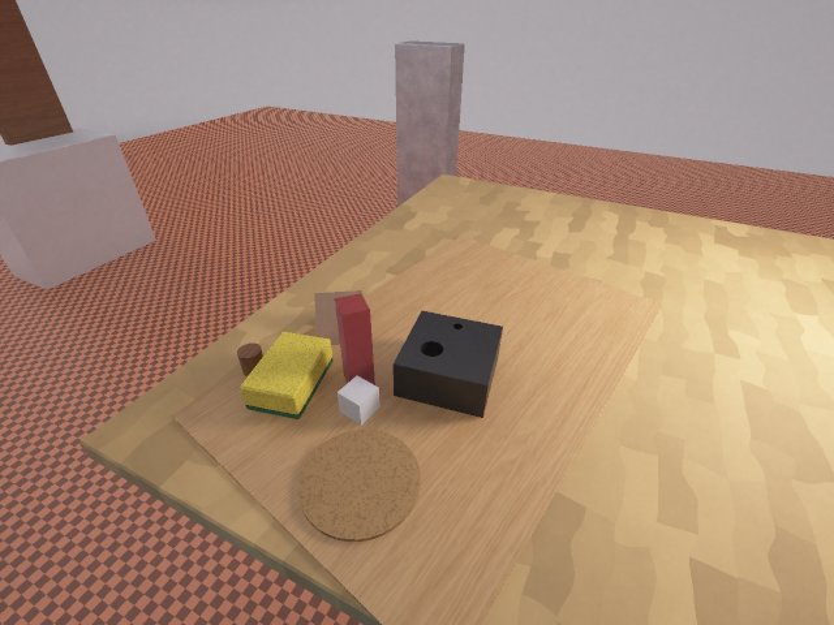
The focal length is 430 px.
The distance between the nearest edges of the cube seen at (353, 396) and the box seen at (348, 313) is 0.5 cm.
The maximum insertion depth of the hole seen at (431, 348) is 1.4 cm.
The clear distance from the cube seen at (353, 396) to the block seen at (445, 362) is 2.1 cm.
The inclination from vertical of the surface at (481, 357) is 90°.
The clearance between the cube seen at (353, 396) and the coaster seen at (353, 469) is 0.8 cm.
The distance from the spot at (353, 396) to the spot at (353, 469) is 6.8 cm.
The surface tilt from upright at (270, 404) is 1°.
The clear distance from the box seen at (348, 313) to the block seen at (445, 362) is 2.3 cm.
